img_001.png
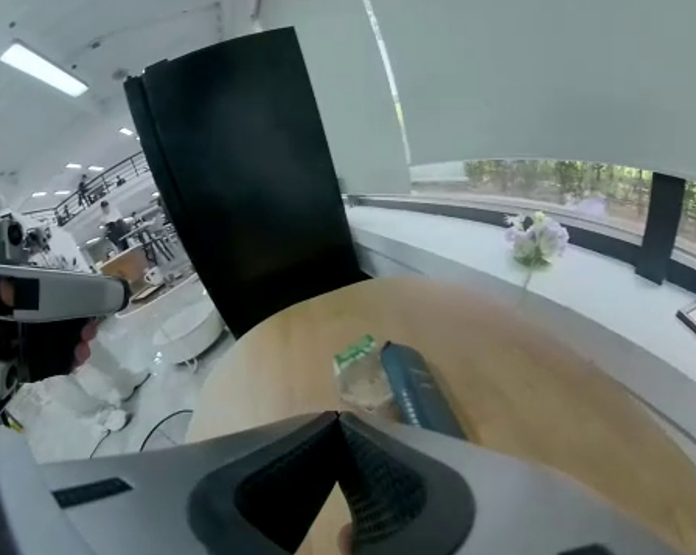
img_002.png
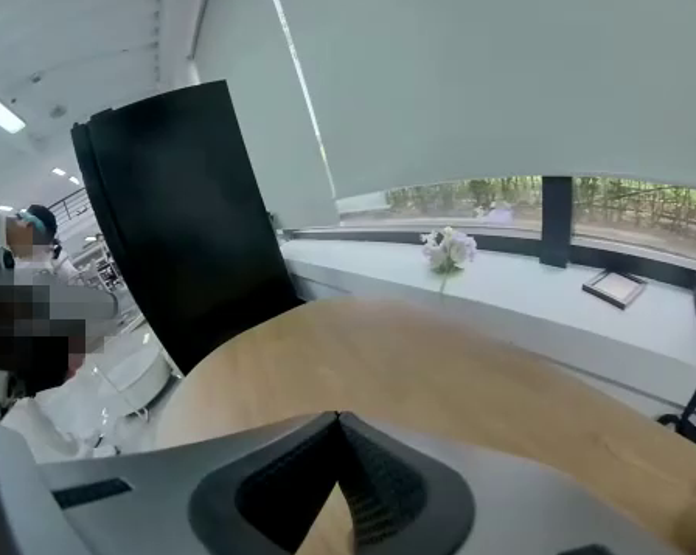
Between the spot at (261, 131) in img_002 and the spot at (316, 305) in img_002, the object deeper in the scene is the spot at (261, 131) in img_002.
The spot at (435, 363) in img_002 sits 280 millimetres from the camera.
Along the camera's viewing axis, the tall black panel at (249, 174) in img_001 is 471 millimetres out.
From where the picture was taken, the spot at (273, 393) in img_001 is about 275 millimetres away.
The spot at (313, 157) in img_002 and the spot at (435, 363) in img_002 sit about 1054 millimetres from each other.
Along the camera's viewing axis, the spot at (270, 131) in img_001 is 455 millimetres out.
